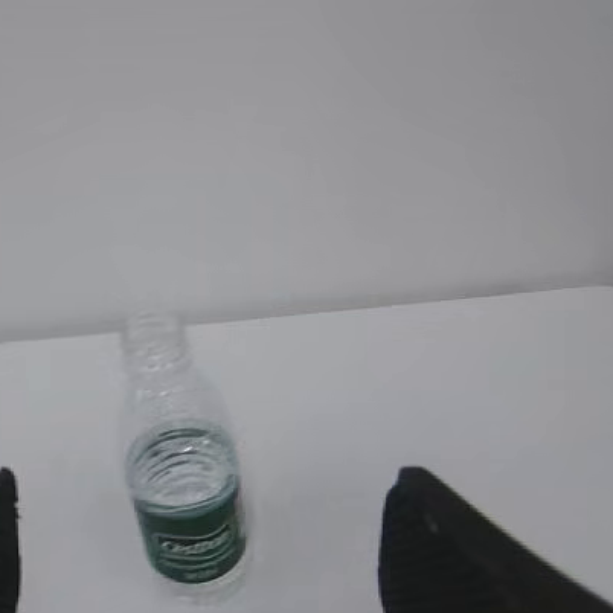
To fit around the bottle at column 183, row 494, the fingers should spread 55 mm.
The bottle at column 183, row 494 sits 368 mm from the camera.
